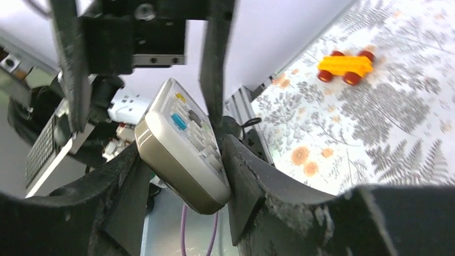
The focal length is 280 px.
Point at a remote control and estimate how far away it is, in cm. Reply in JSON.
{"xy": [175, 139], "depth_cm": 10.1}
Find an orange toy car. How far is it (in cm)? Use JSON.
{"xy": [350, 66], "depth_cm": 49.5}
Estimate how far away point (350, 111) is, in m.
0.477
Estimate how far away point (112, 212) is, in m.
0.074
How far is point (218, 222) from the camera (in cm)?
58.9
